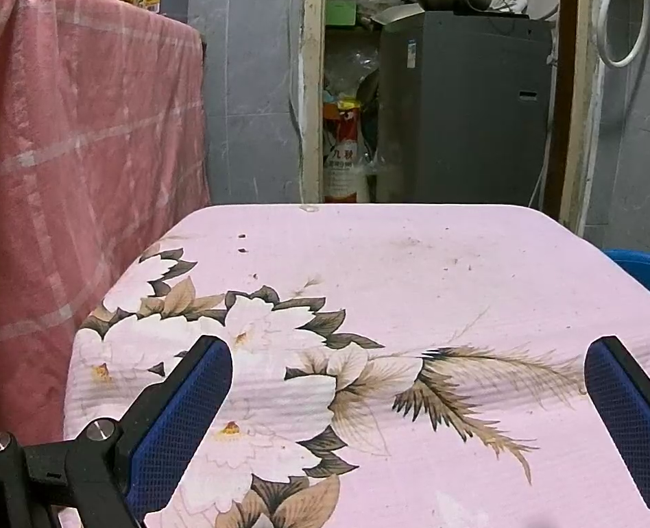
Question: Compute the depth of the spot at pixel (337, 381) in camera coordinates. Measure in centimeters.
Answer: 22.5cm

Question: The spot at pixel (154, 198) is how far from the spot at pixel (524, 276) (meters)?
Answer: 0.435m

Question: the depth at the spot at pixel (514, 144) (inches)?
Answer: 51.4in

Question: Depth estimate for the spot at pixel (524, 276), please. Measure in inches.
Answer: 13.0in

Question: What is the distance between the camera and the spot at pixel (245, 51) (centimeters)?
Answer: 79.8cm

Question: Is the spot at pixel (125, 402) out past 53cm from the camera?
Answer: No

